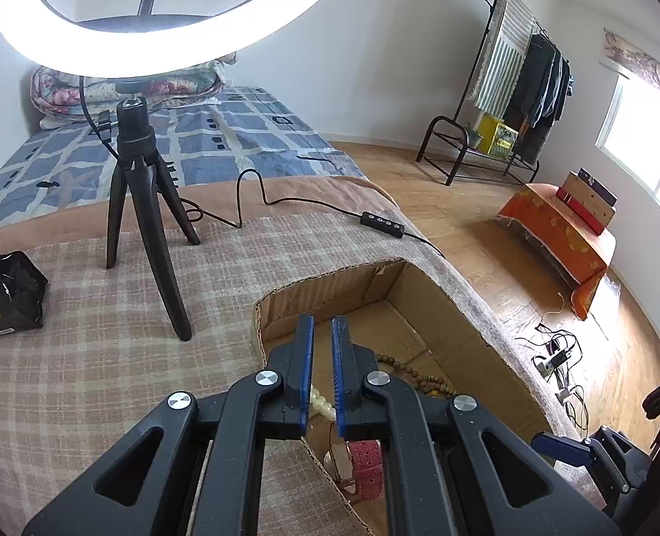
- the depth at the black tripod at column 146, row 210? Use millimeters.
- Close to 178 mm.
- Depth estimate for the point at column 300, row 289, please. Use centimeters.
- Around 22.6 cm.
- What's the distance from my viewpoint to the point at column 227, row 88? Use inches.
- Approximately 42.2 in.
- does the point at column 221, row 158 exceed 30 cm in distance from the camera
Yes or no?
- yes
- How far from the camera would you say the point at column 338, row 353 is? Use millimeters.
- It's about 96 mm away.
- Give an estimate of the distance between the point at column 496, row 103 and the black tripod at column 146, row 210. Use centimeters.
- I'd say 211.2 cm.
